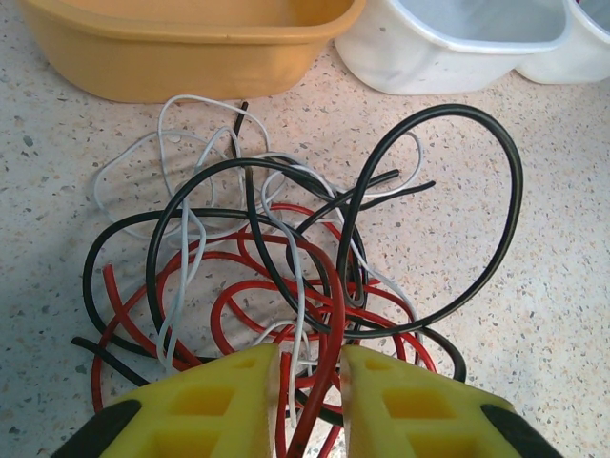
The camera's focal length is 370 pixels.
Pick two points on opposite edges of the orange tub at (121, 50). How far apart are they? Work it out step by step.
Actual size ≈ 12.2 cm
Opposite edges: (43, 51), (319, 51)
Size in the image = 319 - 43 = 276 px
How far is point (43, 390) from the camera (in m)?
0.14
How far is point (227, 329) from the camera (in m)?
0.17
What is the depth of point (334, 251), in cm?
20.5
